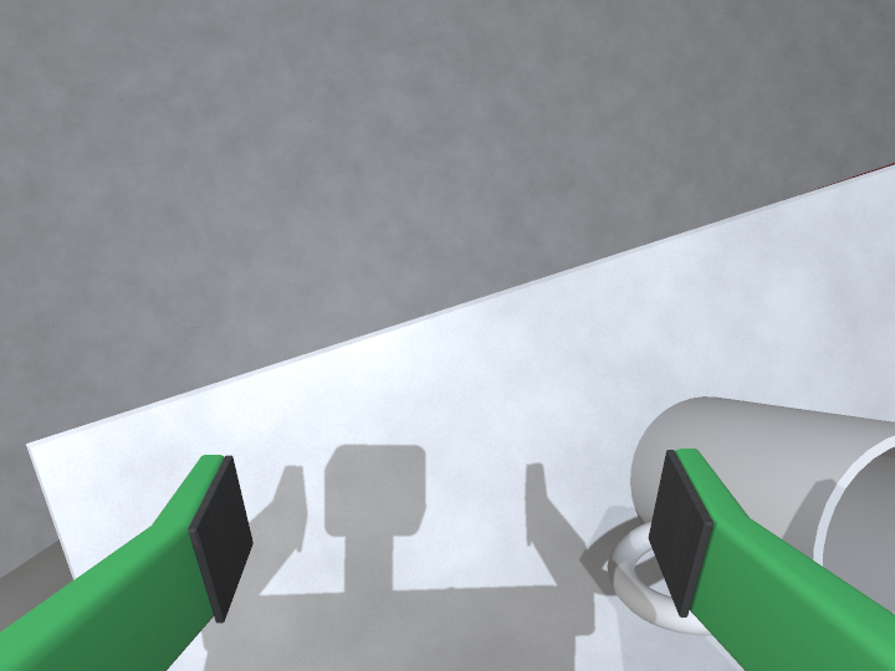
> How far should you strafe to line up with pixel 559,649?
My estimate is 49 millimeters right.
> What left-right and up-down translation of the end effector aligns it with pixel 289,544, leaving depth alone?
Slide 65 millimeters left and 106 millimeters down.
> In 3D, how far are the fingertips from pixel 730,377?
It's 205 millimeters.
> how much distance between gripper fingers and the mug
The fingertips are 119 millimeters from the mug.
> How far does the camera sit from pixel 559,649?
About 256 millimeters from the camera.
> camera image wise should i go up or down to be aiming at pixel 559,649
Looks like down.
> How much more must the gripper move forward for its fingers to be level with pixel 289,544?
Pixel 289,544: 84 millimeters.
